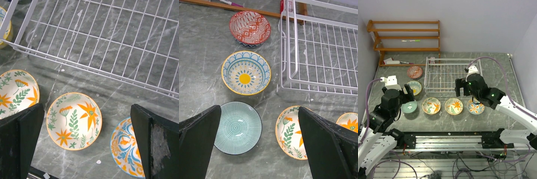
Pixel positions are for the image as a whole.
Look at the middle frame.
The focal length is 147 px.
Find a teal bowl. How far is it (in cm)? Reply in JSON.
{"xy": [237, 127], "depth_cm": 35.4}
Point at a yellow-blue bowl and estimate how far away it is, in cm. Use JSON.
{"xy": [246, 72], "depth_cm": 41.1}
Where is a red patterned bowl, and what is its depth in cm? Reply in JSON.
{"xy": [249, 28], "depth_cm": 45.6}
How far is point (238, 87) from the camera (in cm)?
39.0
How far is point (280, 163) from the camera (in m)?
0.360
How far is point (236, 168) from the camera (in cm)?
33.8
